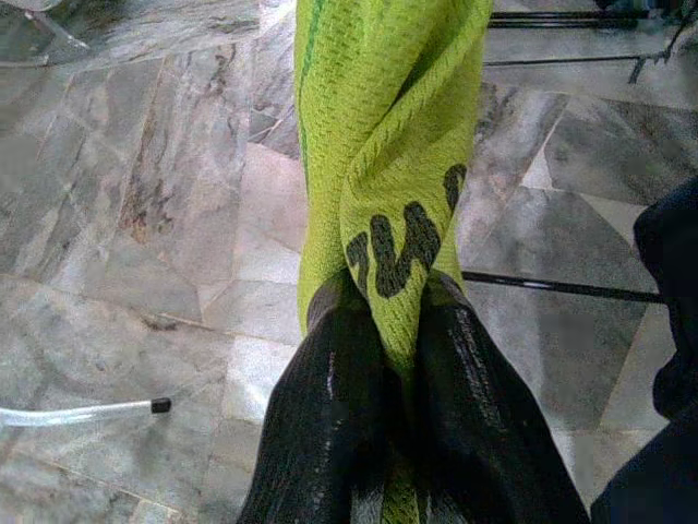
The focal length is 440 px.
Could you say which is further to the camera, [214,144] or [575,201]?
[214,144]

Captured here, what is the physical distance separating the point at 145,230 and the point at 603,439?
3.051 ft

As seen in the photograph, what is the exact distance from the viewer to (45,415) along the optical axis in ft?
2.559

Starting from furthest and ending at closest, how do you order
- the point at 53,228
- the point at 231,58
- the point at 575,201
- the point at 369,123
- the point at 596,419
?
the point at 231,58 → the point at 53,228 → the point at 575,201 → the point at 596,419 → the point at 369,123

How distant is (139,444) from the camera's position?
0.747 metres

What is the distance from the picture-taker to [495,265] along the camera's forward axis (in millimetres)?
796

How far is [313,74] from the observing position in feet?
0.286

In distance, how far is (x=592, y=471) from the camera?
0.627 meters

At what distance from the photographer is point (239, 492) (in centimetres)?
68.9

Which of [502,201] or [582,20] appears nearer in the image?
[502,201]

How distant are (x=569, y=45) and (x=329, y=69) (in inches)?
45.70

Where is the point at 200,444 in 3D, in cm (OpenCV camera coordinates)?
(-24.3, 31.0, 73.2)

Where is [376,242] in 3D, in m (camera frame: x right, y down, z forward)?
(0.005, -0.002, 0.069)

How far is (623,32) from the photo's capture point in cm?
100.4

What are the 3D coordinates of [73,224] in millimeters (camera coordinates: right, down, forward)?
(-618, -75, 999)

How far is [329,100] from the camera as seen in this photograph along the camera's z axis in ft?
0.280

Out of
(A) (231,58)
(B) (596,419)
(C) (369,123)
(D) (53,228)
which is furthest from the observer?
(A) (231,58)

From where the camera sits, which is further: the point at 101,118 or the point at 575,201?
the point at 101,118

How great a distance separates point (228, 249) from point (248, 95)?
45.8cm

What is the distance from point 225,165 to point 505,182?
0.615 metres

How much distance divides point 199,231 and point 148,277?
0.136 m

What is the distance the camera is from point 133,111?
1.163 meters

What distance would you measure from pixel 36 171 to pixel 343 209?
51.27 inches
